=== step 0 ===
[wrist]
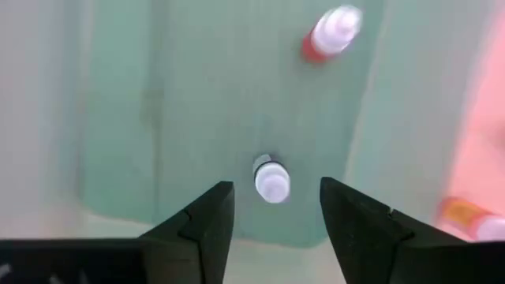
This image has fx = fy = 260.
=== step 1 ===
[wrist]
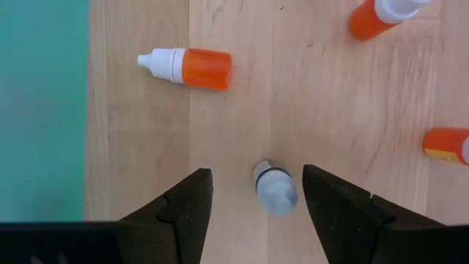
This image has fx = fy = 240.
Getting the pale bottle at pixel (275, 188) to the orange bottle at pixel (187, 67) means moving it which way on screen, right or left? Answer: Left.
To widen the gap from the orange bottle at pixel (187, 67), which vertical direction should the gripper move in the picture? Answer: Down.
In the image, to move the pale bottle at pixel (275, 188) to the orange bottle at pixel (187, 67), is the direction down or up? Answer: Up.
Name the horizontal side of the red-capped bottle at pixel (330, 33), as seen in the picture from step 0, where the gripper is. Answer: Left.
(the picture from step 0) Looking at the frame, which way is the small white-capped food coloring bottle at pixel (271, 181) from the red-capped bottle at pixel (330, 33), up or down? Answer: Down.
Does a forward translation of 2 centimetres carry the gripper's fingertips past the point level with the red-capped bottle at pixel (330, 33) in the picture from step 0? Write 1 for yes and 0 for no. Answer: 0
